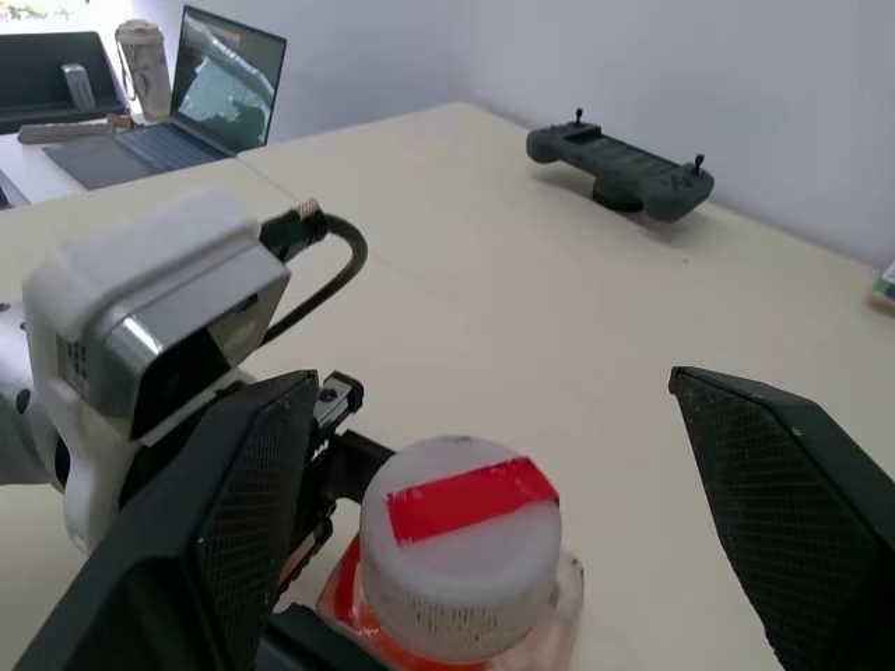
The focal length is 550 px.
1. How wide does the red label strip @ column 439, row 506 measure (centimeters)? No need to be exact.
about 1 cm
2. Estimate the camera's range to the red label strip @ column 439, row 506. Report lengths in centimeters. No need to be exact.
about 11 cm
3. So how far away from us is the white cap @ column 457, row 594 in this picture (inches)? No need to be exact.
about 4 in
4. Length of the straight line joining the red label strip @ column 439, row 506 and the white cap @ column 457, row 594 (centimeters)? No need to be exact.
about 2 cm
